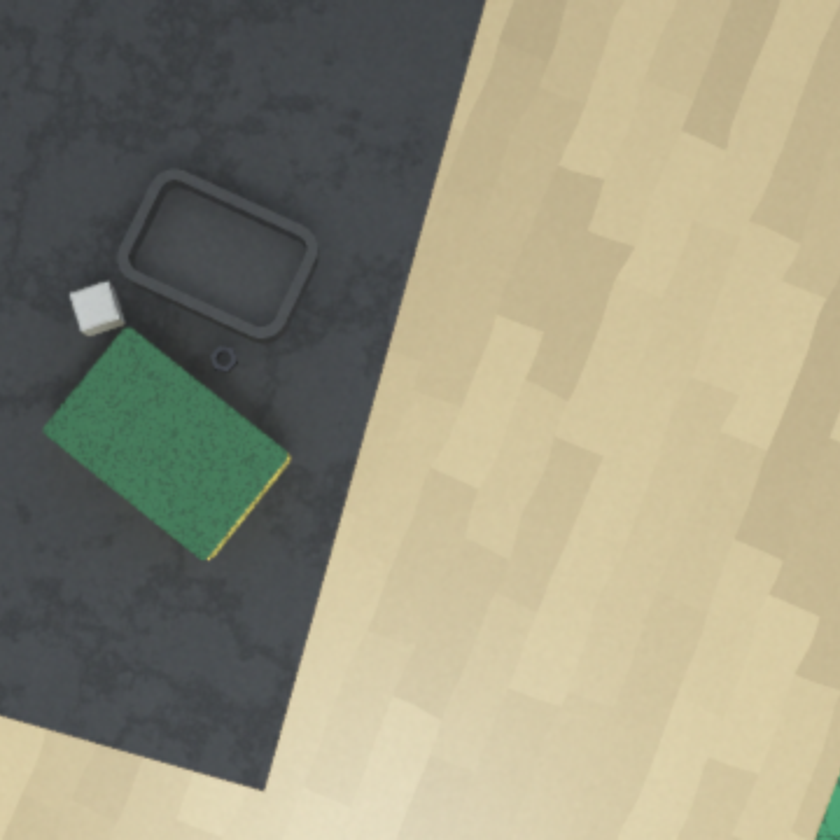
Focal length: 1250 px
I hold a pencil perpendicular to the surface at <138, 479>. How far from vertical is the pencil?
0 deg

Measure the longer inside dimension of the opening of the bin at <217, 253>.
8.5 cm

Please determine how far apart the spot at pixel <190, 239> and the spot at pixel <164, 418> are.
10.4 cm

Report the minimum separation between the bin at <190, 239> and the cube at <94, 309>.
0.9 cm

